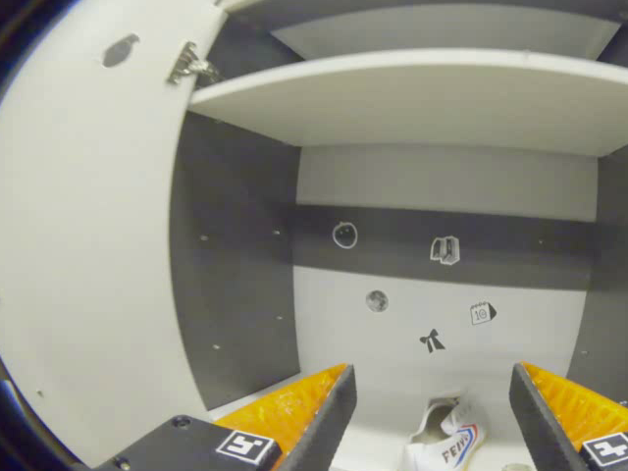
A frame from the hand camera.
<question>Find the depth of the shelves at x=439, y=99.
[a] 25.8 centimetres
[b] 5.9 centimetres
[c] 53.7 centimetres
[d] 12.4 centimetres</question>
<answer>[a] 25.8 centimetres</answer>
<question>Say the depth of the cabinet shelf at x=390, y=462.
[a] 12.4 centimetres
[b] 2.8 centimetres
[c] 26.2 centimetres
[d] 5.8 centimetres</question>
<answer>[c] 26.2 centimetres</answer>
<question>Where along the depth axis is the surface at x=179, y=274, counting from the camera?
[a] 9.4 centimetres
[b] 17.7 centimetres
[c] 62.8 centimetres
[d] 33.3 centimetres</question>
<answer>[d] 33.3 centimetres</answer>
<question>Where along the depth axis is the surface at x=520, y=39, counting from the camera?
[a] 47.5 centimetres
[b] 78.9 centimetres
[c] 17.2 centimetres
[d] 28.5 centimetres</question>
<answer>[d] 28.5 centimetres</answer>
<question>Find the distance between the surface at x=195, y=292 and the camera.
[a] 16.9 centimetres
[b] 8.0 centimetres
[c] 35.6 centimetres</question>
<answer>[c] 35.6 centimetres</answer>
